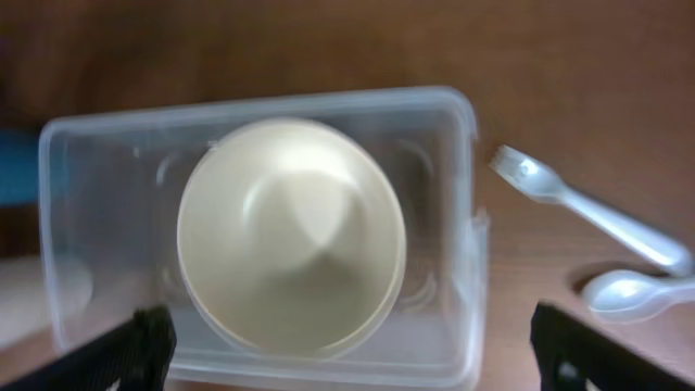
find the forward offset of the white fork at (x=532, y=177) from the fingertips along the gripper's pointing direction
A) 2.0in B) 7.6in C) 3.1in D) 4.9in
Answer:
B
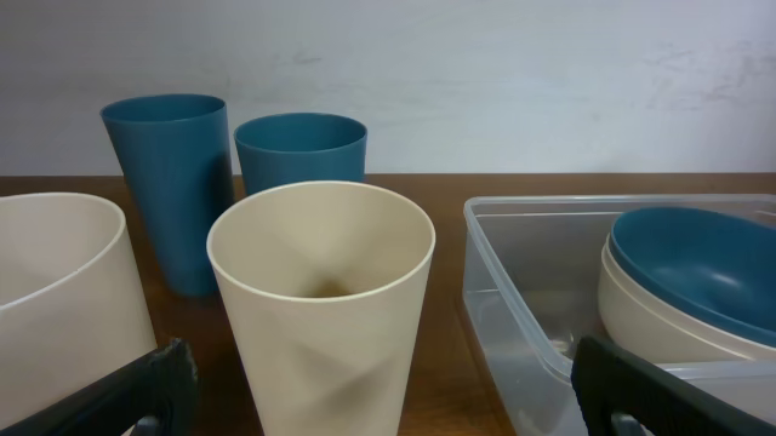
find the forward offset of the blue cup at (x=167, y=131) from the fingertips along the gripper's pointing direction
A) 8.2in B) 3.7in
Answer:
A
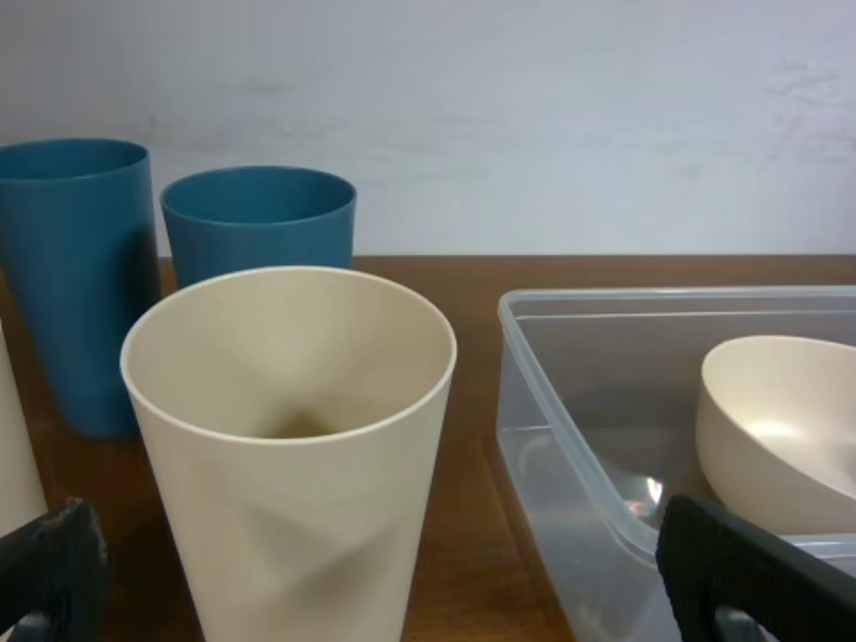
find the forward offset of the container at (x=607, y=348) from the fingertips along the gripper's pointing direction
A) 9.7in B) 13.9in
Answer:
A
